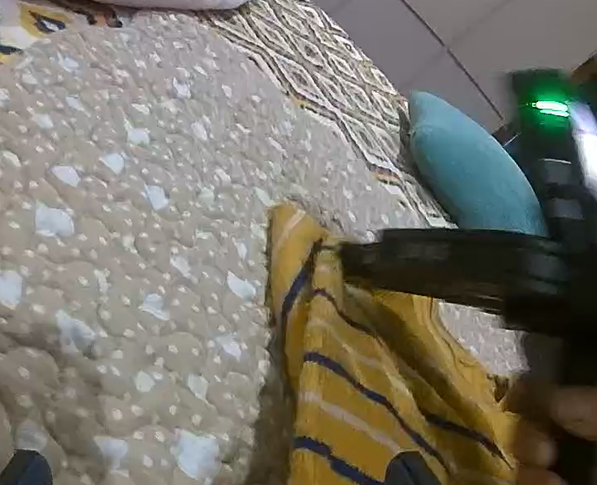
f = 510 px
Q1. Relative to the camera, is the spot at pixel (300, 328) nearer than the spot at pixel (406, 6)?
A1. yep

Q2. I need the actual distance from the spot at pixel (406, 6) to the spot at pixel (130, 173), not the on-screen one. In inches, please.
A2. about 78.5 inches

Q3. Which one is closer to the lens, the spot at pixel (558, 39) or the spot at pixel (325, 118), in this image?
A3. the spot at pixel (325, 118)

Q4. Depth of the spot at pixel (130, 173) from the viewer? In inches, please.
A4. about 9.0 inches

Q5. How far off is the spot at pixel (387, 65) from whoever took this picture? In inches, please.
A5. about 80.5 inches

